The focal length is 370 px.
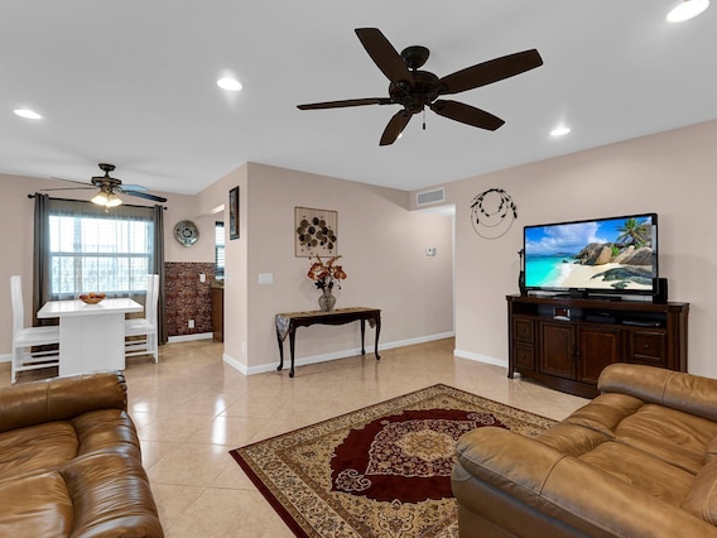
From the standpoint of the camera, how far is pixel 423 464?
7.78 feet

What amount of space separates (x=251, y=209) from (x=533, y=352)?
3548 millimetres

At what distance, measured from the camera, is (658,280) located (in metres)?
3.22

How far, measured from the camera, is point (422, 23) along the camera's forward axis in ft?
6.34

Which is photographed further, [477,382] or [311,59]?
[477,382]

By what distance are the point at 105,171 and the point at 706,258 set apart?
253 inches

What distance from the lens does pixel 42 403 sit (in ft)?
6.35

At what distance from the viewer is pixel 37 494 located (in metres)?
1.26

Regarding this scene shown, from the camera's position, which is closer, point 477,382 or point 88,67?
point 88,67

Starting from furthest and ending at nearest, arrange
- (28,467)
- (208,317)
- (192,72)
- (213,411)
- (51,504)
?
(208,317) → (213,411) → (192,72) → (28,467) → (51,504)

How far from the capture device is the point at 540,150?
3.97 m

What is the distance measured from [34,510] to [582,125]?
4.20 metres

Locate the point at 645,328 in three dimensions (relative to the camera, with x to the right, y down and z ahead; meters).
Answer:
(2.49, 0.52, 3.13)

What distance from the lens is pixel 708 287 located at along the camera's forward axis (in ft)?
10.3

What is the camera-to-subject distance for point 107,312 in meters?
4.34

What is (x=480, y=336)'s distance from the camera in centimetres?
491

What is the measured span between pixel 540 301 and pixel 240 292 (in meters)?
3.43

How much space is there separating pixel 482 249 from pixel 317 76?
3266 millimetres

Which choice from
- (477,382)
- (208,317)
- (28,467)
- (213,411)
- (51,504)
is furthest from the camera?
(208,317)

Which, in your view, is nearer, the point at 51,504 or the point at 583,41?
the point at 51,504

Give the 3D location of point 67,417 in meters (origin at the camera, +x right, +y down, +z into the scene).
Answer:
(-1.52, 0.78, 1.99)

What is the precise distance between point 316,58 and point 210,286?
529 cm

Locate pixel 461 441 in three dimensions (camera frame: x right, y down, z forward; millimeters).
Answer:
(383, 639, 1362)
